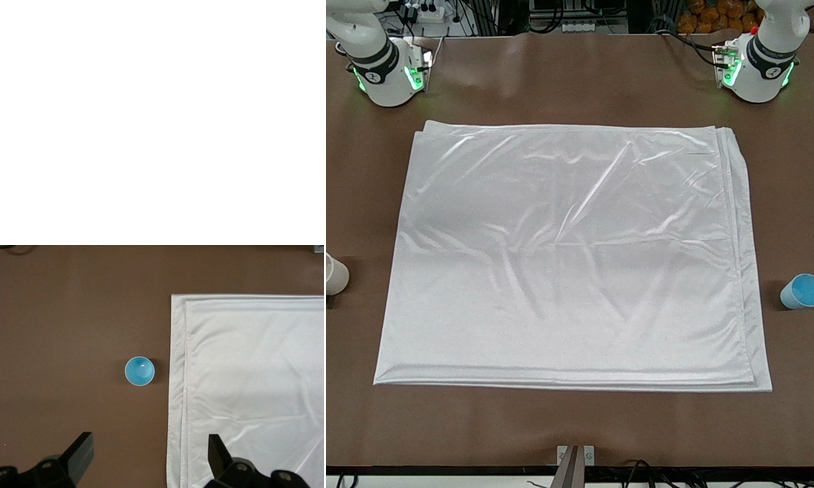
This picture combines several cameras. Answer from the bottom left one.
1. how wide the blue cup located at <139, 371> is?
8.5 centimetres.
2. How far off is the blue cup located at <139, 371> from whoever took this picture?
58.7 centimetres.
